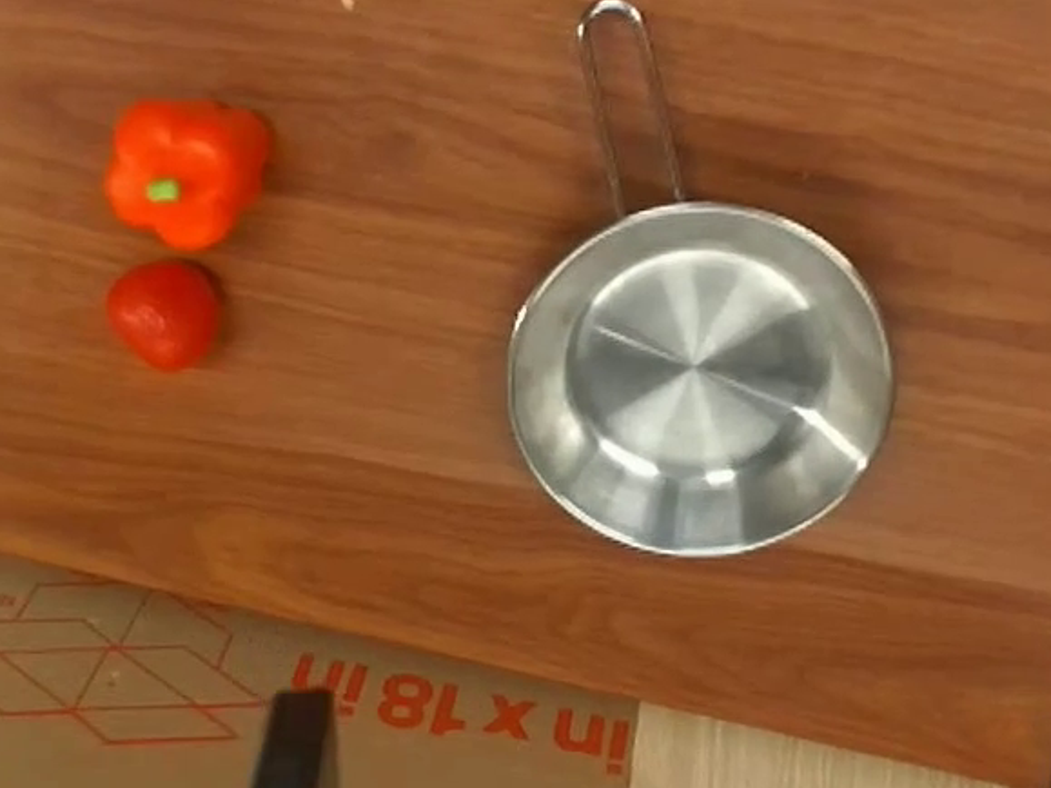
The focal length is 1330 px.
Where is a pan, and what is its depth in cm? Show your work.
Pixel: (696, 373)
Edges: (511, 423), (767, 211)
Apparent size = sqrt((767 - 511)**2 + (423 - 211)**2) = 332 px
Physical size ~ 11.7 cm
Depth = focal length * physical size / apparent size = 1330 * 11.7 / 332 = 46.9 cm
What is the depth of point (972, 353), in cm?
47.4
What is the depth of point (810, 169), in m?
0.45
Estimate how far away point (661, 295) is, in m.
0.48
